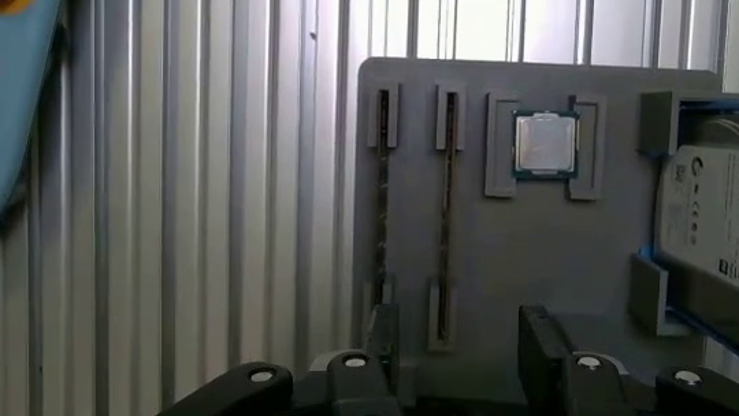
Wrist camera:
Edge to edge, the square silver processor chip spans 3 centimeters.
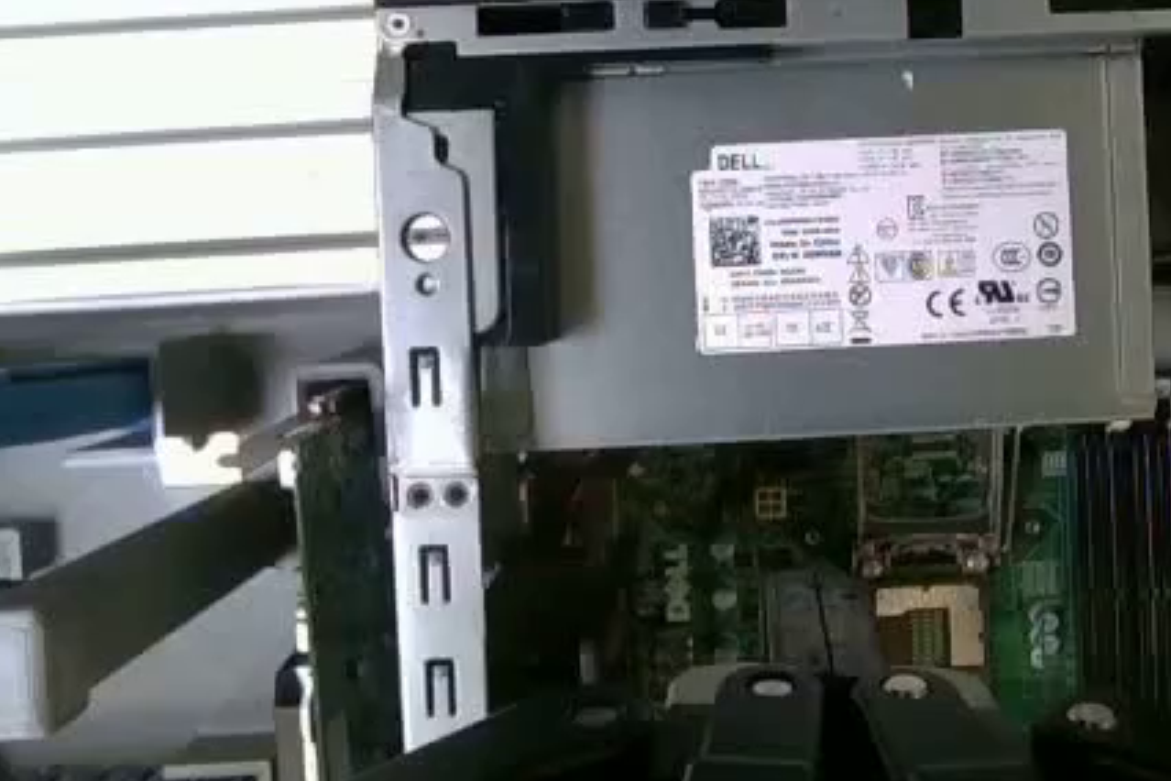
Edge to edge, the white label near (916,237) spans 4 centimeters.
